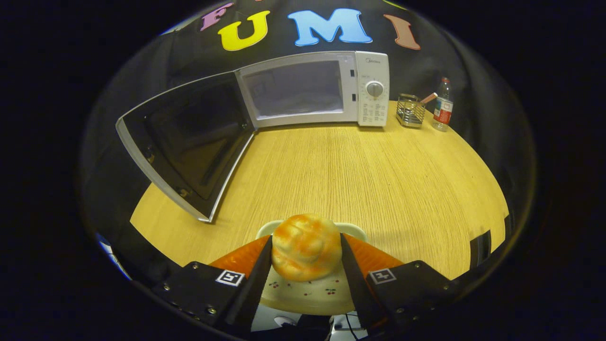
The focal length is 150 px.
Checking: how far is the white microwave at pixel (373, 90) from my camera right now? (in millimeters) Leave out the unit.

276

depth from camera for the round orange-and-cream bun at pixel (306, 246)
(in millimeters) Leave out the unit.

111

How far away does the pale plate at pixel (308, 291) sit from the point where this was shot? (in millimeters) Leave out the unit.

138

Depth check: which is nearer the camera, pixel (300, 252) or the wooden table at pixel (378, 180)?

pixel (300, 252)

